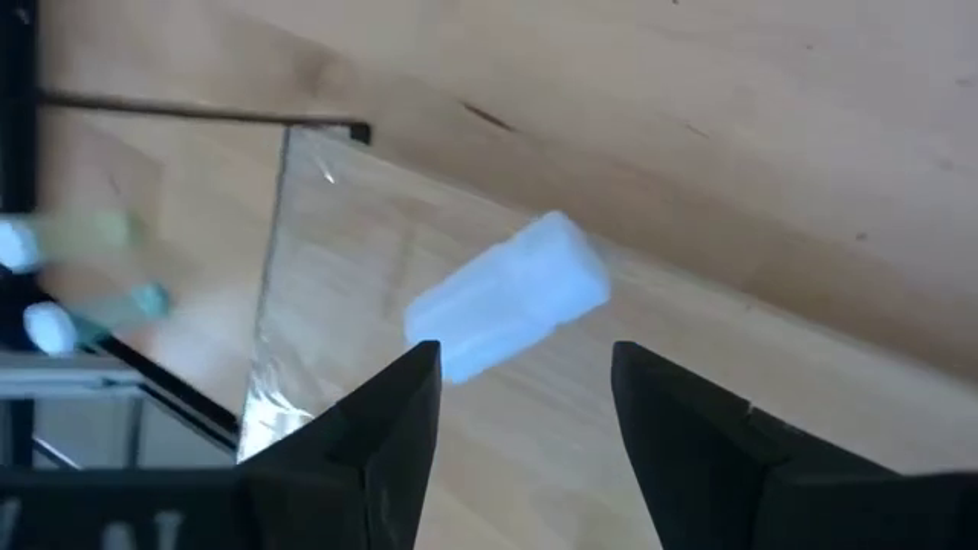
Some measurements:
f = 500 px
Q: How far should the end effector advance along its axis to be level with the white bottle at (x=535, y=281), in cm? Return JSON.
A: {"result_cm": 4.3}
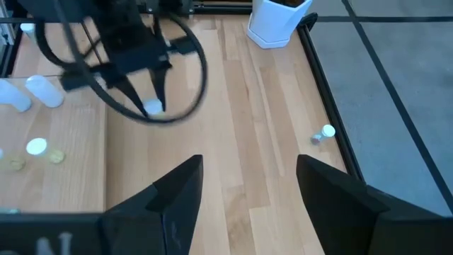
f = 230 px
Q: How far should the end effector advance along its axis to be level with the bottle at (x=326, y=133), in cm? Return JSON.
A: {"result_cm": 34.5}
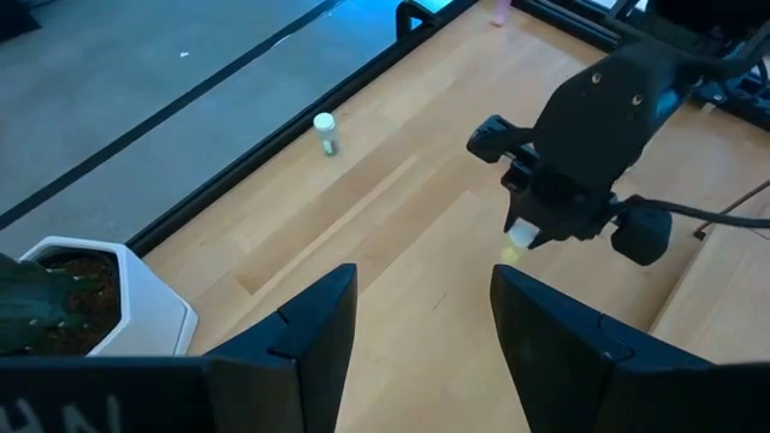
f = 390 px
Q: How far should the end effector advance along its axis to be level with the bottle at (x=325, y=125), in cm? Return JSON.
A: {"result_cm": 42.7}
